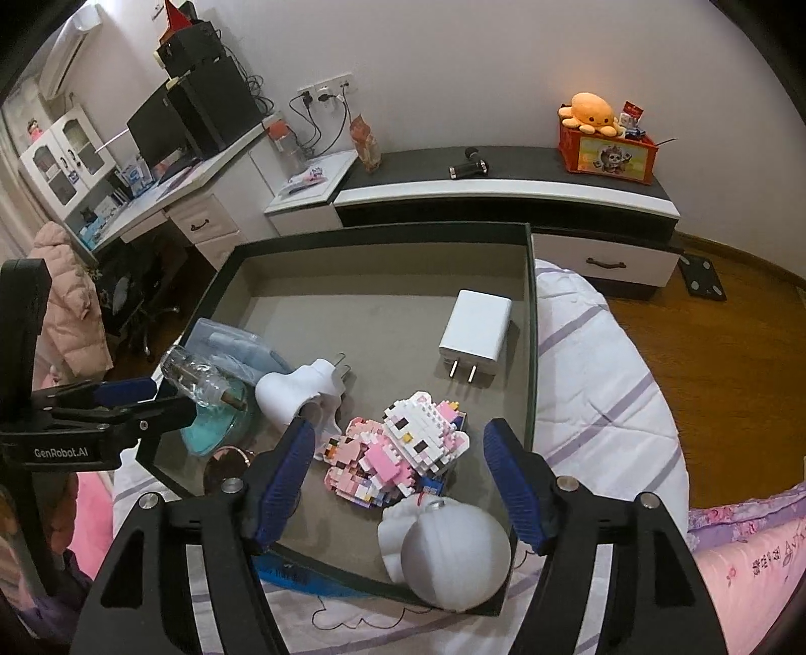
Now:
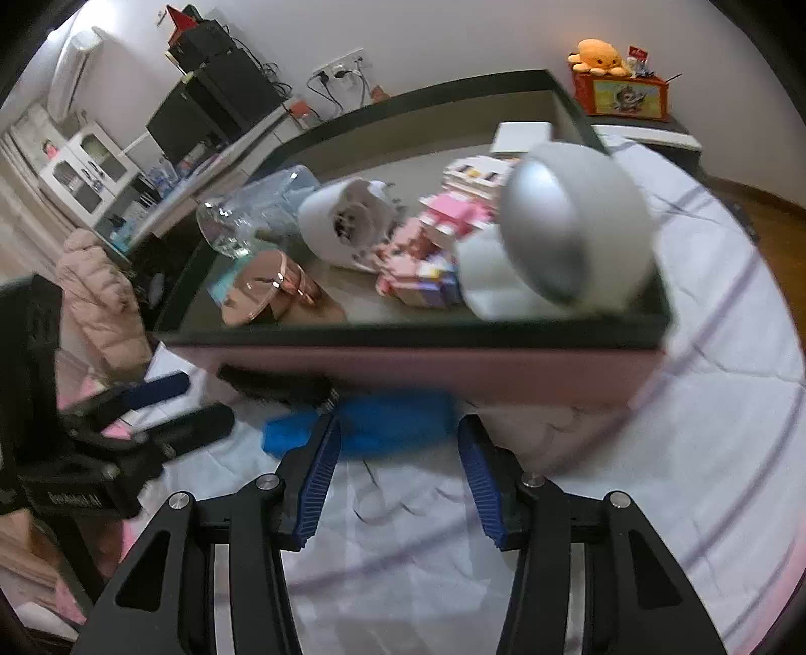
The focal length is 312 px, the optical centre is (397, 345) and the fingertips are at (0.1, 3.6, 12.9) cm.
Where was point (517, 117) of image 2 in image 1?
[483, 271]
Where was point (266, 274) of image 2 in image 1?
[230, 475]
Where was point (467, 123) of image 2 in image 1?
[431, 264]
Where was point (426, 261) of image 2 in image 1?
[362, 482]
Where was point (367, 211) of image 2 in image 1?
[318, 405]
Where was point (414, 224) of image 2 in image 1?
[356, 445]
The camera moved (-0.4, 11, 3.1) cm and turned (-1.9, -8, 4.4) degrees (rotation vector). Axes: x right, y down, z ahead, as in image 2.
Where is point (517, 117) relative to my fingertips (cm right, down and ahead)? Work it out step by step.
Same point in image 1: (483, 271)
Lens distortion: too large to triangulate
Depth by eye ~ 18.6 cm
Right of the camera ~ 9.6 cm
Down from the camera ~ -18.3 cm
Offset = (right, down, depth) - fingertips = (9.6, -18.3, 18.6) - (0.1, 3.6, 12.9) = (9.5, -21.9, 5.7) cm
Would closing now pinch that exact spot? no
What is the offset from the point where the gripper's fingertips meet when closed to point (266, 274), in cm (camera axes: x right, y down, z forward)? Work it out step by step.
Same point in image 1: (230, 475)
Lens distortion: too large to triangulate
Depth by eye ~ 13.2 cm
Right of the camera ~ -6.0 cm
Down from the camera ~ -3.3 cm
Offset = (right, down, depth) - fingertips = (-6.0, -3.3, 13.2) - (0.1, 3.6, 12.9) = (-6.1, -6.9, 0.3) cm
Would closing now pinch that exact spot? no
